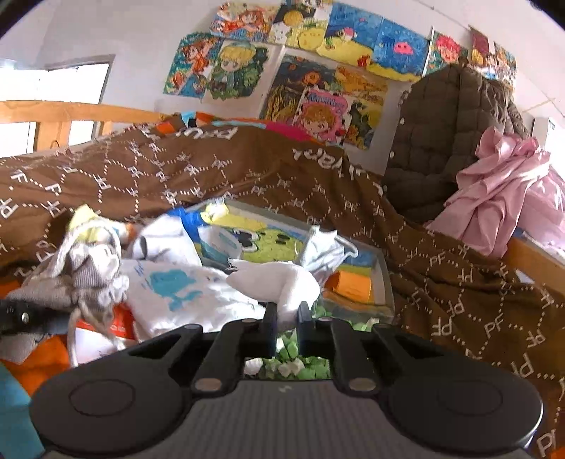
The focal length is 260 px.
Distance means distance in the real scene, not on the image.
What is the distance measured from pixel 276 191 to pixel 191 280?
1.509 feet

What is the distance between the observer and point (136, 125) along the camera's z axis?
0.734m

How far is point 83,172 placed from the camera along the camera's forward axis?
13.51 inches

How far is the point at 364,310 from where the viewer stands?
0.245 m

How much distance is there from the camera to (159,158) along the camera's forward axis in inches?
23.17

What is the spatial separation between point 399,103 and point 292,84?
50.3 cm

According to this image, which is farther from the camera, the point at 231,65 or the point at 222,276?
the point at 231,65

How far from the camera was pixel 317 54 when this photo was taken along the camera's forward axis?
38.77 inches

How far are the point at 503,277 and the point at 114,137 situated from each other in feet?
3.145

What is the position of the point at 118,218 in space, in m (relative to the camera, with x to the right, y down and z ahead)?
(-0.270, -0.043, 0.359)

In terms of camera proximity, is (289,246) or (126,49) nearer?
(289,246)

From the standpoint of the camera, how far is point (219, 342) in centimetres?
7.6

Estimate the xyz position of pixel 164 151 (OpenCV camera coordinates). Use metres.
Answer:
(-0.327, -0.251, 0.621)

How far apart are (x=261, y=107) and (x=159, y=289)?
3.733 ft

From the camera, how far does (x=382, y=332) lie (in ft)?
0.272

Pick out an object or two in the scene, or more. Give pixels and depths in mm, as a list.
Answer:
- shallow tray [384,278]: 394 mm
- white cloth [279,282]: 150 mm

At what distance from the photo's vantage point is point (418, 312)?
33.4 centimetres

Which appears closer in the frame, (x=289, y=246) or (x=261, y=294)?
(x=261, y=294)
